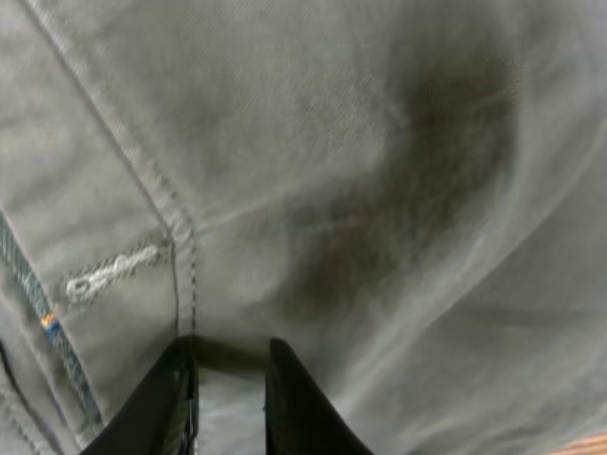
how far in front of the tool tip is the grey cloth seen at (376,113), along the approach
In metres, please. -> 0.024 metres.
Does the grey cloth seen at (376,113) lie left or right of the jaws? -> Right.
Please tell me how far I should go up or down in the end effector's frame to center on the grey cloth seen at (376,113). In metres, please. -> 0.044 metres up.
